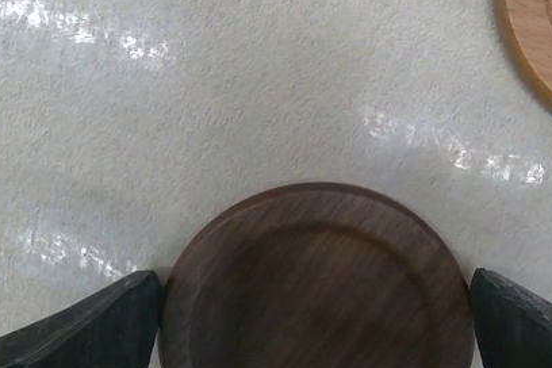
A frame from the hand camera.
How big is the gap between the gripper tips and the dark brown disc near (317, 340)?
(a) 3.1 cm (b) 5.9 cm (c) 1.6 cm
(c) 1.6 cm
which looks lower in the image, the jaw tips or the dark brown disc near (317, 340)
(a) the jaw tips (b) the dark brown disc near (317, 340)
(b) the dark brown disc near (317, 340)
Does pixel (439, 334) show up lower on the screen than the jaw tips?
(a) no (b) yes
(b) yes
